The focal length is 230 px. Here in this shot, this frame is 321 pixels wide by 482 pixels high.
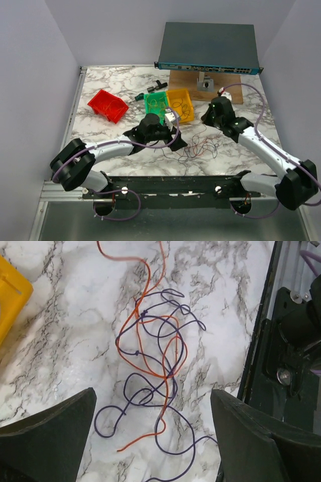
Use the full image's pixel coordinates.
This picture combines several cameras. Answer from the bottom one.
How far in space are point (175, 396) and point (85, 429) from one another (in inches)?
6.72

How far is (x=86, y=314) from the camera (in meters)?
0.28

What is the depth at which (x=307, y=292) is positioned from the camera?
1.521 feet

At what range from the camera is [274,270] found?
45.2 centimetres

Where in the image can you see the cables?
(151, 371)

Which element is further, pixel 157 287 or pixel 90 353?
pixel 157 287

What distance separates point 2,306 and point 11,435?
178mm

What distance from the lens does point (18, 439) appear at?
0.07 meters

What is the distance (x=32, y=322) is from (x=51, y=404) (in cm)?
9.7

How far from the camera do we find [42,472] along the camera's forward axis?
81 mm

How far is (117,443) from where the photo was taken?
24.4 cm

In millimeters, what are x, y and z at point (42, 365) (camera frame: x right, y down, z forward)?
(-129, 4, 245)

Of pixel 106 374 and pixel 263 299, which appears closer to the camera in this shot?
pixel 106 374

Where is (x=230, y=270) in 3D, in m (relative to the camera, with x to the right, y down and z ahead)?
(0.125, -0.163, 0.404)

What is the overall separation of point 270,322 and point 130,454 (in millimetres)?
320

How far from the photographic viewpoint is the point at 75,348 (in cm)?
26.3

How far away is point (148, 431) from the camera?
26.0 cm

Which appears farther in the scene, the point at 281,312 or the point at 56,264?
the point at 281,312
